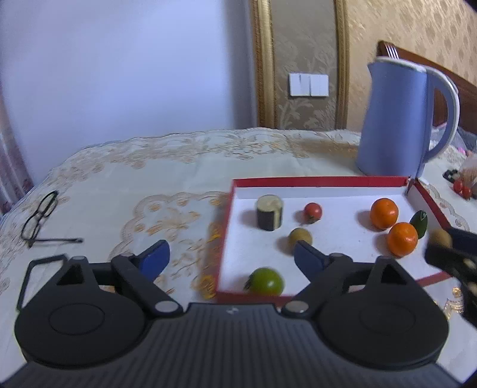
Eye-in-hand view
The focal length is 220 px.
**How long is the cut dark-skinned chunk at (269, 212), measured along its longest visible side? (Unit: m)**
Around 0.047 m, longest side.

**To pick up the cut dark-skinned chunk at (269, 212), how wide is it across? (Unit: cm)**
That'd be about 3.3 cm.

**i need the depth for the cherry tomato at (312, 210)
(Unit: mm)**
275 mm, roughly.

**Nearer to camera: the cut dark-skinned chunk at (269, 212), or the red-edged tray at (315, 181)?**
The cut dark-skinned chunk.

